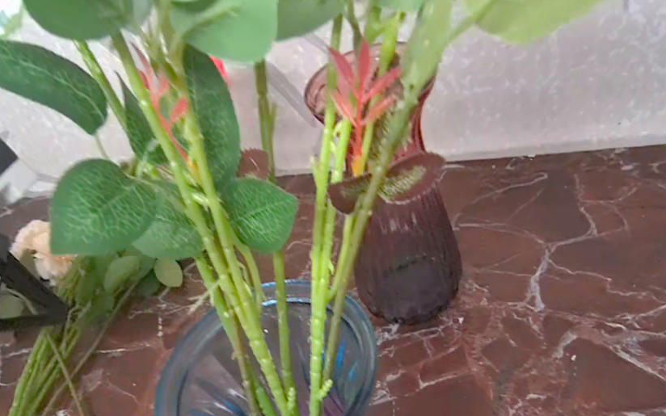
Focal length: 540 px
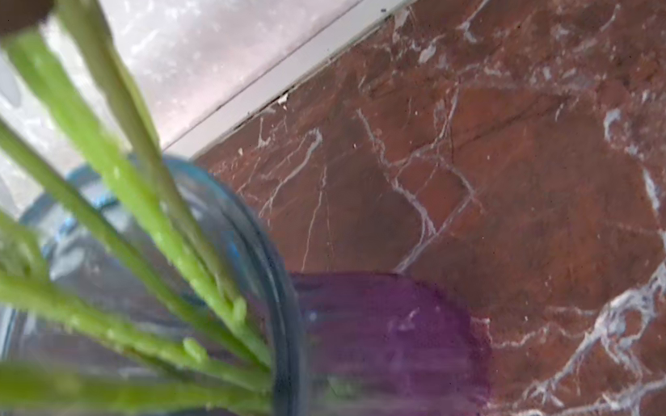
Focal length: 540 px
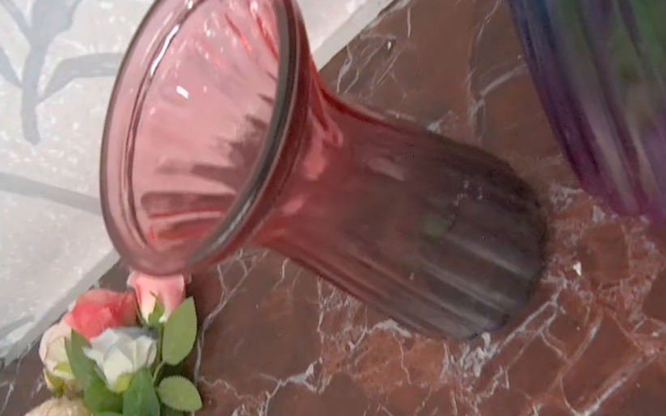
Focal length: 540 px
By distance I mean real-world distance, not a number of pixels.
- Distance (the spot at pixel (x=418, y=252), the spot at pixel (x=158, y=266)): 11.0 cm
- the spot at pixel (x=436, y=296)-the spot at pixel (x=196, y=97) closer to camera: the spot at pixel (x=196, y=97)
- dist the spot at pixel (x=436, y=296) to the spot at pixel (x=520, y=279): 5.9 cm
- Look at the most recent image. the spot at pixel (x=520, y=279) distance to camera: 29.2 cm
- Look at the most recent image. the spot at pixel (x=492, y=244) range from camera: 26.3 cm
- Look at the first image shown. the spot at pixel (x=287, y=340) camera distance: 26.4 cm
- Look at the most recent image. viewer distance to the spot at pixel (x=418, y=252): 23.4 cm
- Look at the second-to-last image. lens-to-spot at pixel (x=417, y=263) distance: 32.5 cm
